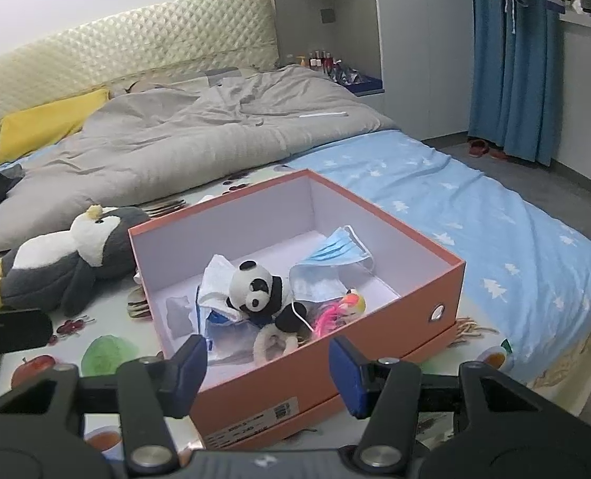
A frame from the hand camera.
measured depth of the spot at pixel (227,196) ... 58.9 centimetres
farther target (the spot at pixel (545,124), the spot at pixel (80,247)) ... The spot at pixel (545,124)
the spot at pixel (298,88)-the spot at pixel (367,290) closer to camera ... The spot at pixel (367,290)
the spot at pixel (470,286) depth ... 51.7 centimetres
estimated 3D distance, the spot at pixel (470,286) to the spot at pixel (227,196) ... 38.3 centimetres
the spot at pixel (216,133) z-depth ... 91.0 centimetres
